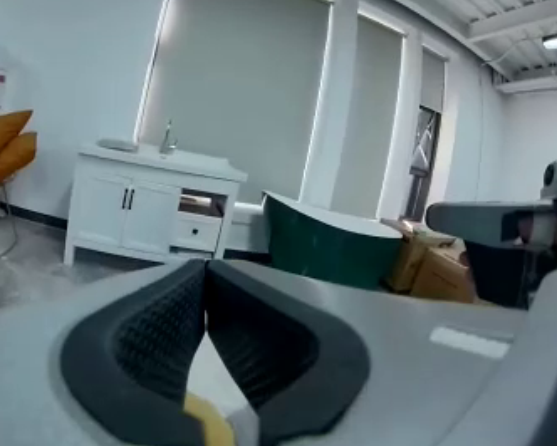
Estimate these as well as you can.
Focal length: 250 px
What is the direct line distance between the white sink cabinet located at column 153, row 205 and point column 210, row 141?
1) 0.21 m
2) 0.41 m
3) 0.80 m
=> 3
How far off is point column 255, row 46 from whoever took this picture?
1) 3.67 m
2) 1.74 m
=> 2
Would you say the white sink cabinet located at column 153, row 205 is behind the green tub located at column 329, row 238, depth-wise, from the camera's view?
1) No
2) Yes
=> 1
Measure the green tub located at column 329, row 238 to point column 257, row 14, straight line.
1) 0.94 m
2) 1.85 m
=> 2
